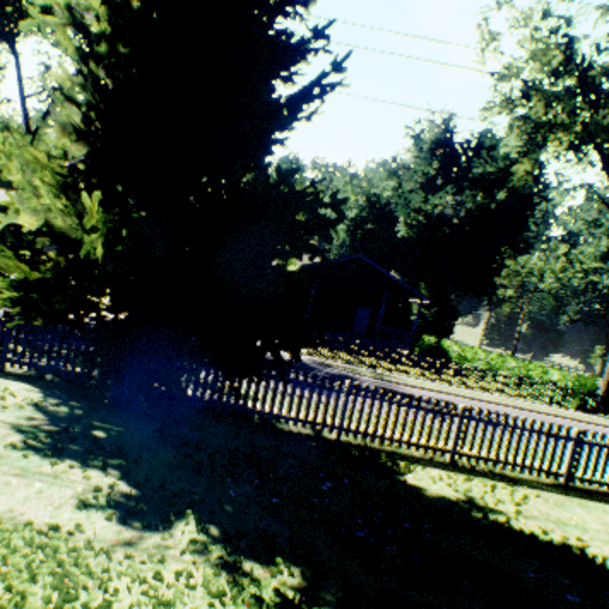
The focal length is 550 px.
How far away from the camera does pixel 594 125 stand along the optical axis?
2871 cm

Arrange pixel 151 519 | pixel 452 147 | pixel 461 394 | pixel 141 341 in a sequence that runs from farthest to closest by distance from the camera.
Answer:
pixel 452 147 > pixel 461 394 > pixel 141 341 > pixel 151 519

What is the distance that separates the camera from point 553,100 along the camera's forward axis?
3174 centimetres

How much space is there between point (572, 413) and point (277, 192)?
24.8 meters

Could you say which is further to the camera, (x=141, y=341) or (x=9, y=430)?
(x=141, y=341)

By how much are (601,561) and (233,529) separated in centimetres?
550

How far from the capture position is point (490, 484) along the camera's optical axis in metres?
11.2

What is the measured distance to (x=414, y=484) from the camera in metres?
10.2

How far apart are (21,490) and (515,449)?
10.4 metres

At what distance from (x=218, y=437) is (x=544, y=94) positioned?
28765mm

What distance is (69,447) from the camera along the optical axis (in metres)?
7.57

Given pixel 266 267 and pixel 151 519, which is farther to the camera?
pixel 266 267

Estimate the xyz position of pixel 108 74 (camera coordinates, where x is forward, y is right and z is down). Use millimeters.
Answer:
(8682, -3272, -3778)

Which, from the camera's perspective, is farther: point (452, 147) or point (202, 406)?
point (452, 147)

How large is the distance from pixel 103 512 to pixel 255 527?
1.85 m

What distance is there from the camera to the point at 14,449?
22.9ft

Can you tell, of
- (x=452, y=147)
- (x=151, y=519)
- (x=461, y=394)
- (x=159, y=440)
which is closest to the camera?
(x=151, y=519)

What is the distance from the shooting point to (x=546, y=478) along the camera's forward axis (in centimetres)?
1293

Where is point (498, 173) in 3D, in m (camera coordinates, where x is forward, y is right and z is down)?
(53.02, 16.66, -11.58)

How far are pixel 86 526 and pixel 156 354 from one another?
134 inches

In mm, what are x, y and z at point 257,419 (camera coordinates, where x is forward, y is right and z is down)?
(11998, -1128, 2571)

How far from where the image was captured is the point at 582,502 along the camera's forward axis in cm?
1193

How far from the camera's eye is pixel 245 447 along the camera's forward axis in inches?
387
